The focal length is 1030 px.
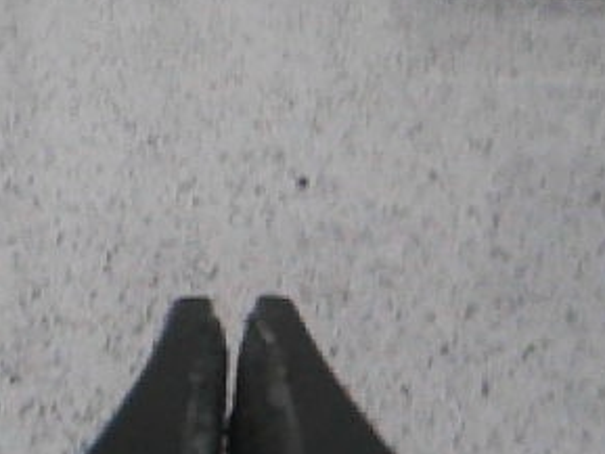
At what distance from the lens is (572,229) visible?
0.27 meters

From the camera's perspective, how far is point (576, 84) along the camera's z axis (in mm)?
331

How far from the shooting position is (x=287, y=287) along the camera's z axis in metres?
0.24

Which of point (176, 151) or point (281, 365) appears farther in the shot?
point (176, 151)

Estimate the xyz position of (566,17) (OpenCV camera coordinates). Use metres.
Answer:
(0.095, -0.075, 0.371)

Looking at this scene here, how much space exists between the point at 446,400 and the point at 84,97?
15.0 cm

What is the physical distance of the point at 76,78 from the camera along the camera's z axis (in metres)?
0.32

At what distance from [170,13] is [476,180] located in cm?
13.7

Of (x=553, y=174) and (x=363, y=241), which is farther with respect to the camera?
(x=553, y=174)

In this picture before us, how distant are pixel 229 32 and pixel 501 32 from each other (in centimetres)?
9.5

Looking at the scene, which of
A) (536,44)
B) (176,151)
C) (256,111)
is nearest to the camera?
(176,151)

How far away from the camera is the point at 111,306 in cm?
23.3

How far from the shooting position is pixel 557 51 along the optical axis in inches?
13.76

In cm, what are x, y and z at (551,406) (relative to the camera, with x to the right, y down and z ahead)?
(4.9, 3.5, 21.7)

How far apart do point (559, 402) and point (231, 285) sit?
0.07 meters

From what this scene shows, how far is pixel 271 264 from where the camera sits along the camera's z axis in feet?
0.81

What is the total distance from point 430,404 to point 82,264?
0.09 m

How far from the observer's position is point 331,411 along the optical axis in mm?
91

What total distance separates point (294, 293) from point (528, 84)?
130 millimetres

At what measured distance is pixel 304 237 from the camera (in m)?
0.26

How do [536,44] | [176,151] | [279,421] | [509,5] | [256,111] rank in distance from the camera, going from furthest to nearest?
[509,5] > [536,44] > [256,111] > [176,151] > [279,421]

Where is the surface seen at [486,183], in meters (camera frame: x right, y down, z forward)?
(0.049, -0.012, 0.282)

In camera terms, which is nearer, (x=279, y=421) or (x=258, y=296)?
(x=279, y=421)
